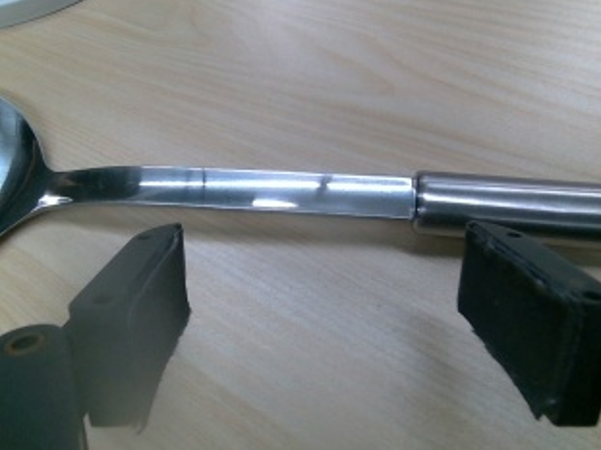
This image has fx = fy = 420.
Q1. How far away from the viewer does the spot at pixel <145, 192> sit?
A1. Estimated at 156 millimeters.

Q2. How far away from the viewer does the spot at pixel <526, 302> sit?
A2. Estimated at 76 millimeters.

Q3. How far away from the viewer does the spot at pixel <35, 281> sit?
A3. Estimated at 151 millimeters.

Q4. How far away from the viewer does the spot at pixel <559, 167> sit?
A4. Estimated at 151 millimeters.

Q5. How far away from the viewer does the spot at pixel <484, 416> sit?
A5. Estimated at 117 millimeters.

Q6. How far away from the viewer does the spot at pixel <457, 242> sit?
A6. Estimated at 142 millimeters.

